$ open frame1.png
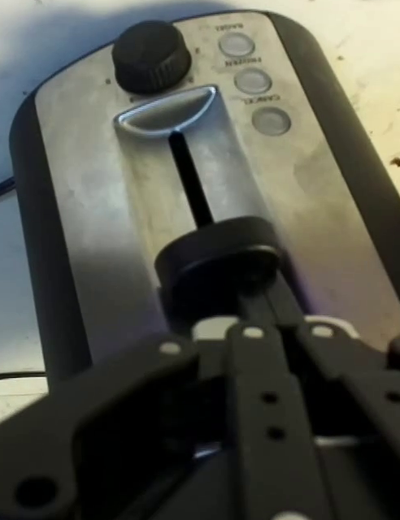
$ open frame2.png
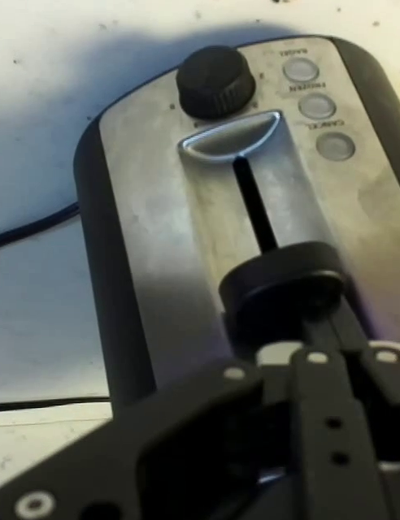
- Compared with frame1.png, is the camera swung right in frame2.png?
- No
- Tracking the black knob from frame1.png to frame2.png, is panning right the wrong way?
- No
